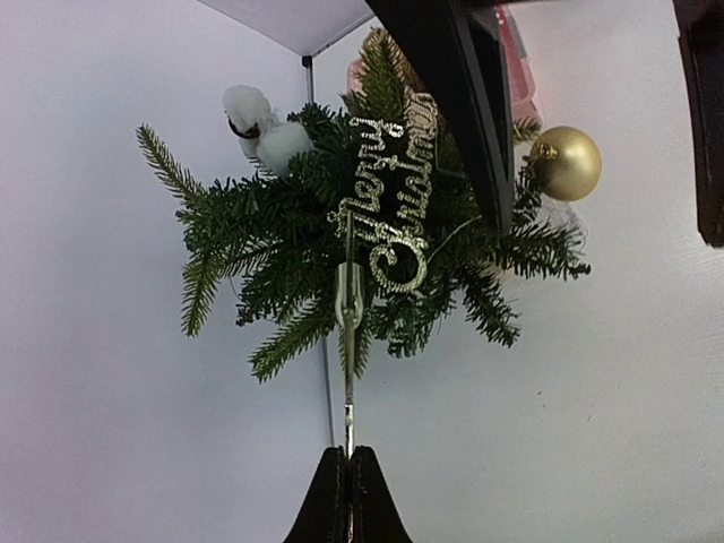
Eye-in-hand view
Input: Can you tell how far the spot at [252, 46] is from the camera?
Options: 0.735 metres | 0.512 metres
Output: 0.735 metres
Input: Give me the depth of the spot at [322, 105].
Options: 0.774 metres | 0.378 metres | 0.541 metres
Output: 0.774 metres
Input: At what distance from the camera does the spot at [675, 402] appear?
Options: 0.521 metres | 0.307 metres | 0.883 metres
Output: 0.307 metres
Input: Tell me how far it is between the spot at [39, 437] and the spot at [675, 402].
Options: 0.737 metres | 1.424 metres | 2.752 metres
Output: 0.737 metres
Input: Along the camera's depth axis, how much farther is the spot at [287, 94] than the spot at [369, 141]?
Options: 0.576 metres | 1.976 metres | 1.311 metres | 0.869 metres
Output: 0.576 metres
